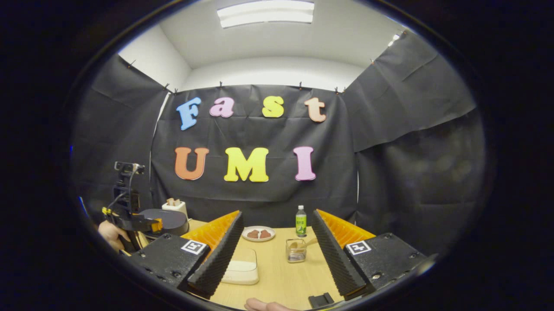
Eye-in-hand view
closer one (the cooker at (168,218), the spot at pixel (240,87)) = the cooker at (168,218)
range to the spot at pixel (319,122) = 48 inches
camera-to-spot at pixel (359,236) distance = 3 inches
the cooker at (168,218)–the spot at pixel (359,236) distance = 25 inches
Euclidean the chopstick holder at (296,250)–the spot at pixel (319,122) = 46 inches
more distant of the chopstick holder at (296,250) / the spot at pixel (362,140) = the spot at pixel (362,140)
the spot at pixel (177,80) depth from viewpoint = 53 inches
